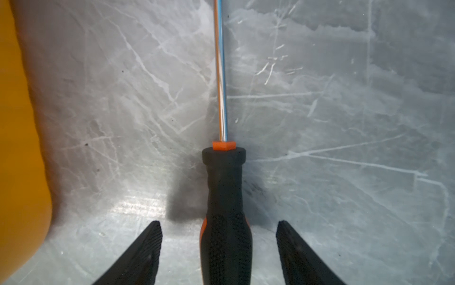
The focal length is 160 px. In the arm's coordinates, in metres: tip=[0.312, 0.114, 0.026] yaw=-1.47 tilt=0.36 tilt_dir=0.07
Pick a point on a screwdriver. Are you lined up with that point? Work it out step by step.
Screwdriver: at (225, 197)
Where the gripper would land: (221, 229)
Gap right in the picture ≈ 0.002 m
Gap up in the picture ≈ 0.021 m
Picture right, in the arm's axes = (cos(yaw), sin(yaw)) = (cos(-1.47), sin(-1.47)) = (0.101, -0.995)
Picture up, in the arm's axes = (-sin(yaw), cos(yaw)) = (0.995, 0.101)
Move = gap right × picture right + gap up × picture up = 0.002 × (0.101, -0.995) + 0.021 × (0.995, 0.101) = (0.021, 0.000) m
Target = tip + move = (0.312, 0.114) + (0.021, 0.000) = (0.333, 0.114) m
Distance to move = √(0.021² + 0.000²) = 0.021 m
Lined up (within 0.02 m)? 0.021 ≥ 0.02, so no
